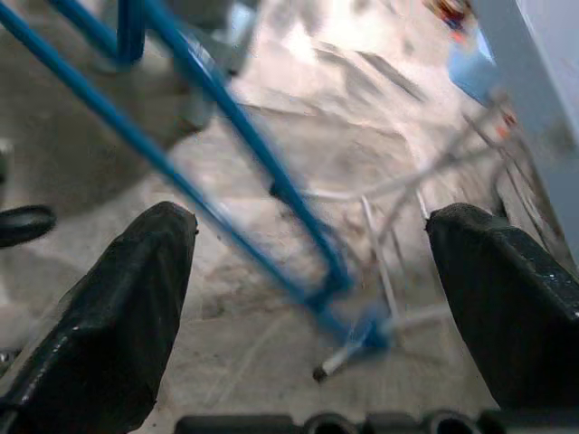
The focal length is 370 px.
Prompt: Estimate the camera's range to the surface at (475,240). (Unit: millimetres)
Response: 79mm

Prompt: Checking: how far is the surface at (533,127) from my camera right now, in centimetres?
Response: 32.6cm

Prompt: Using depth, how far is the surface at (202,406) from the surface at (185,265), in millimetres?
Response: 787mm

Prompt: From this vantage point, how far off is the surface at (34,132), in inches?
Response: 32.0in

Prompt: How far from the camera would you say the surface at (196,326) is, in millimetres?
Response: 803mm

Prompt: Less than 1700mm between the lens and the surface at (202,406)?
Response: yes

